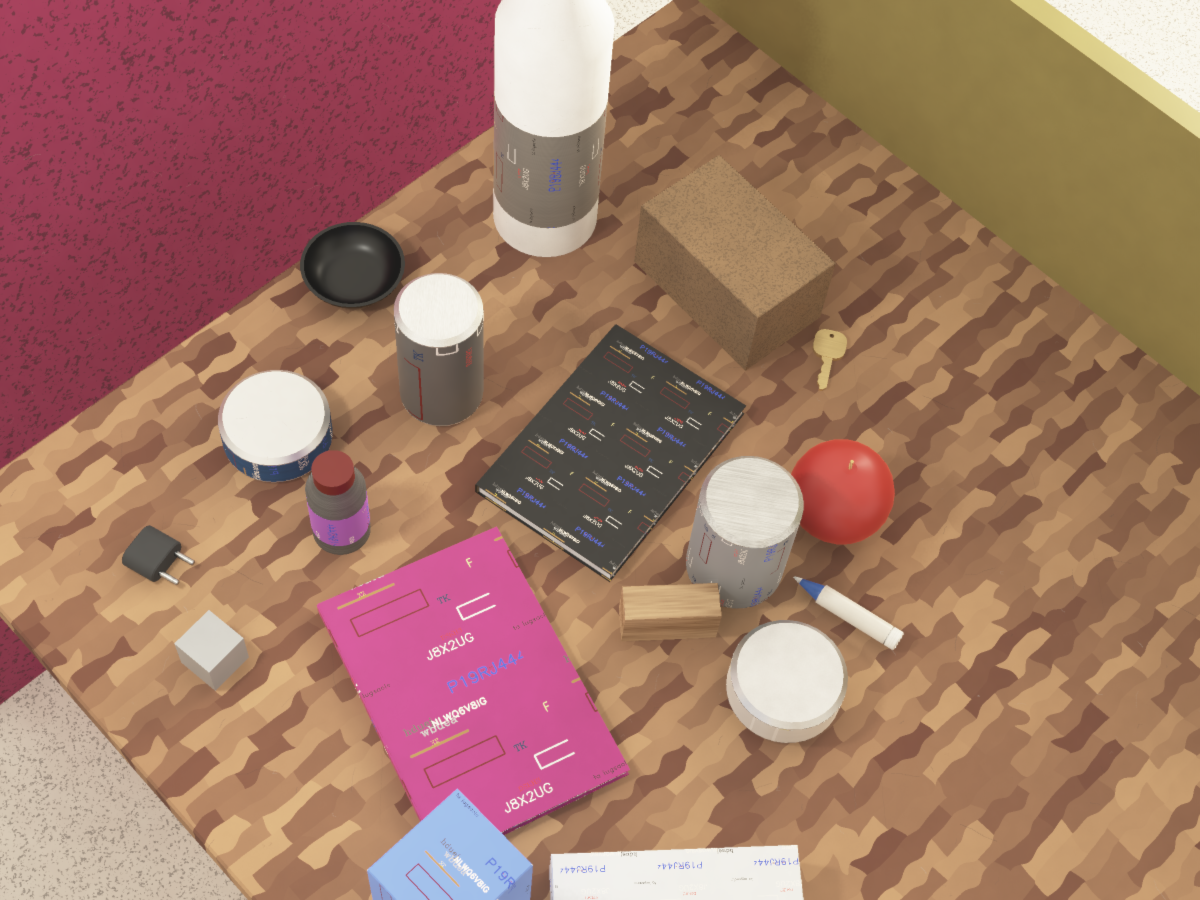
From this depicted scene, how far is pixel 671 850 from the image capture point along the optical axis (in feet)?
3.990

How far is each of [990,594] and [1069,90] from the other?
389 mm

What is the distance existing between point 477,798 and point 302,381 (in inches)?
13.98

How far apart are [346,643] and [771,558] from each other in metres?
0.314

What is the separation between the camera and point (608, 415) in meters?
1.411

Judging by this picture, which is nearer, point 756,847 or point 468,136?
point 756,847

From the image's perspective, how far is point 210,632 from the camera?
1.278m

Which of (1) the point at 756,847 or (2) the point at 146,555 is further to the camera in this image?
(2) the point at 146,555

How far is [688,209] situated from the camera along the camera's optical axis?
1.435 metres

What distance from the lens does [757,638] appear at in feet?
4.262

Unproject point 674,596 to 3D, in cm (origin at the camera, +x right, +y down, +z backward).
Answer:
(5.4, 10.7, -130.7)

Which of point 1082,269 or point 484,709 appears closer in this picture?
point 484,709

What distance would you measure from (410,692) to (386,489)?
0.569 ft

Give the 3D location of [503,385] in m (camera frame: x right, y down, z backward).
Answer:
(-0.077, -0.052, -1.434)

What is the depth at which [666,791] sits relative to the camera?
1.274 m

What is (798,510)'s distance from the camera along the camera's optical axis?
1.268m

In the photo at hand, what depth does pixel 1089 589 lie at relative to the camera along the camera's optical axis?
1373 mm
